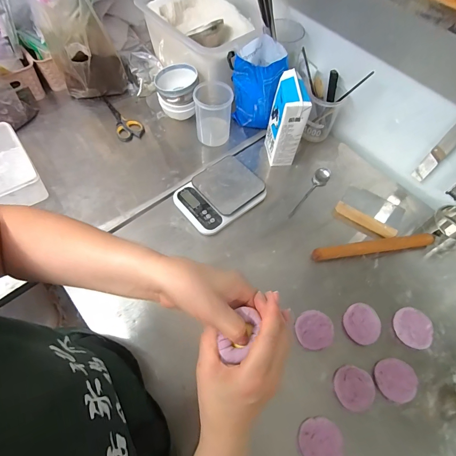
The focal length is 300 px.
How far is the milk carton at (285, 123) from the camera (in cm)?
75.5
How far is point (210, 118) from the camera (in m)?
0.751
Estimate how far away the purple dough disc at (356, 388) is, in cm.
56.0
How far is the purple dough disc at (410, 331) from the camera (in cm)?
61.2
